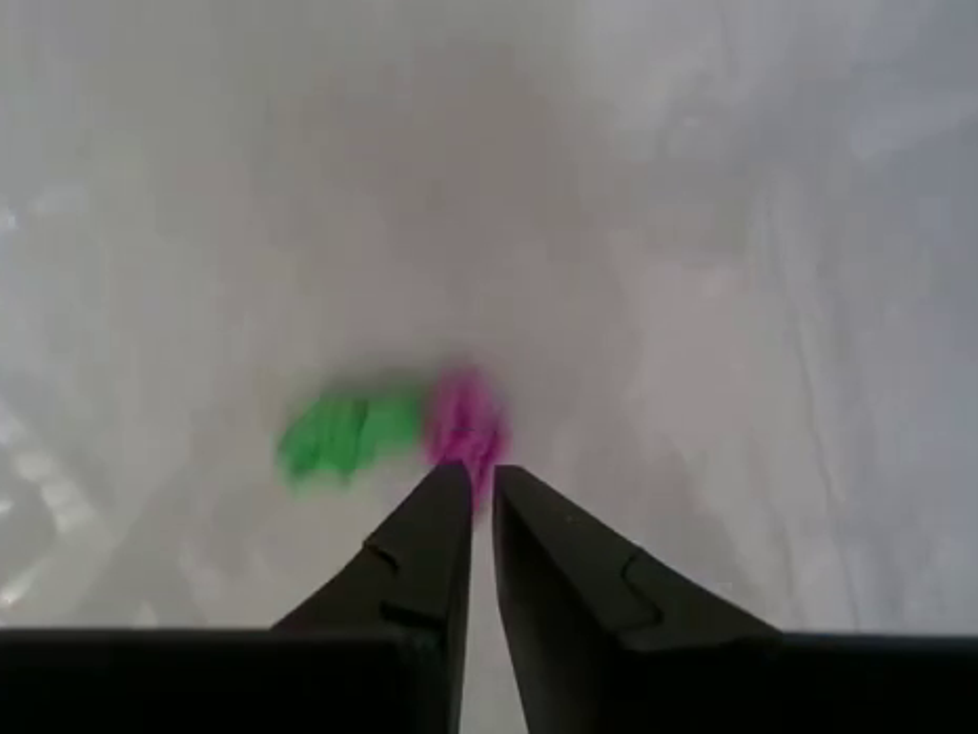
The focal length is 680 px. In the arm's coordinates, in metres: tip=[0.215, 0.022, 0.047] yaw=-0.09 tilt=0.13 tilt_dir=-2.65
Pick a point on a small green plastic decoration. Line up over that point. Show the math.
Small green plastic decoration: at (358, 425)
Going straight down, the gripper lands at: (486, 382)
Gap right in the picture ≈ -0.027 m
Gap up in the picture ≈ -0.010 m
Picture right, in the arm's axes = (cos(yaw), sin(yaw)) = (cos(-0.09), sin(-0.09)) = (0.996, -0.090)
Picture up, in the arm's axes = (-sin(yaw), cos(yaw)) = (0.090, 0.996)
Move = gap right × picture right + gap up × picture up = -0.027 × (0.996, -0.090) + (-0.010) × (0.090, 0.996) = (-0.028, -0.008) m
Goal = tip + move = (0.215, 0.022) + (-0.028, -0.008) = (0.187, 0.014) m
Distance to move = √((-0.028)² + (-0.008)²) = 0.029 m
Lined up to begin with (within 0.02 m)? 0.029 ≥ 0.02, so no
